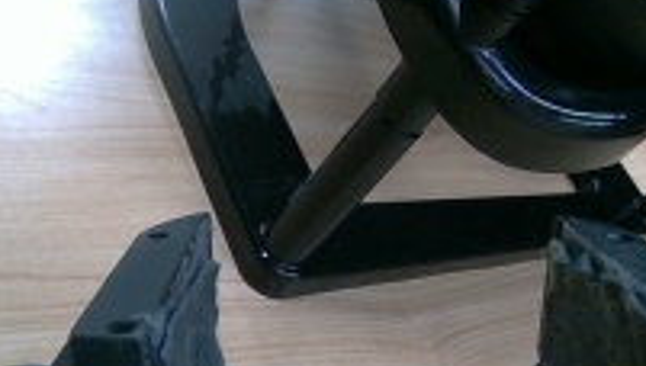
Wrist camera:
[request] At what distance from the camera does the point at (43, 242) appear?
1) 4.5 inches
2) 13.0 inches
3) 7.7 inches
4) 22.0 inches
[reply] 3)
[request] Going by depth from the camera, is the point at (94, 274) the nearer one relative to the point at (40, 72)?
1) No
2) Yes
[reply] 2)
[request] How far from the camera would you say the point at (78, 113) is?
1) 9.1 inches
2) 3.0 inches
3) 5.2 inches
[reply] 1)
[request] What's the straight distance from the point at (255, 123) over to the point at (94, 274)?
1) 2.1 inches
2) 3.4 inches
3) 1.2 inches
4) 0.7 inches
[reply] 2)
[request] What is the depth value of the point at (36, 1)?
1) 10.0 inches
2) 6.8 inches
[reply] 1)
